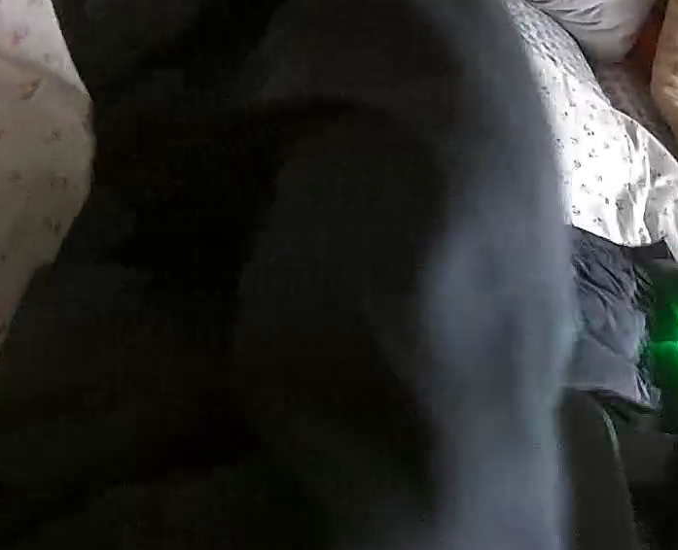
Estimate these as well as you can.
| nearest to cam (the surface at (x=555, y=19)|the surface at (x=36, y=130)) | The surface at (x=36, y=130). |
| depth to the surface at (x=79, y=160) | 31 centimeters. |
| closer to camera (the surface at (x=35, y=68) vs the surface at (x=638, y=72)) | The surface at (x=35, y=68). |
